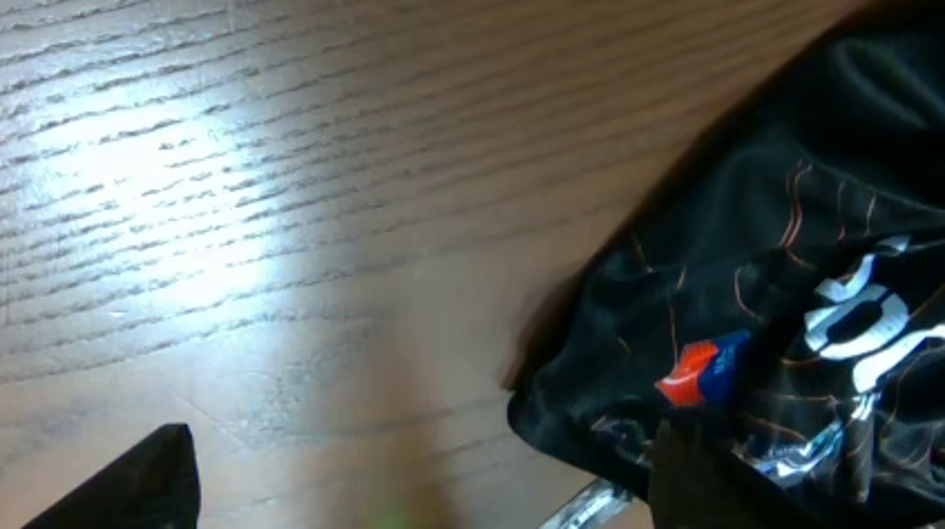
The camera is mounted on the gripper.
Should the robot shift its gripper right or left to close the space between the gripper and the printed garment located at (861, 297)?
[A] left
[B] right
[B] right
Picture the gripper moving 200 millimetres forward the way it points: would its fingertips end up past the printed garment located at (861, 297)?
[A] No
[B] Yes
[B] Yes
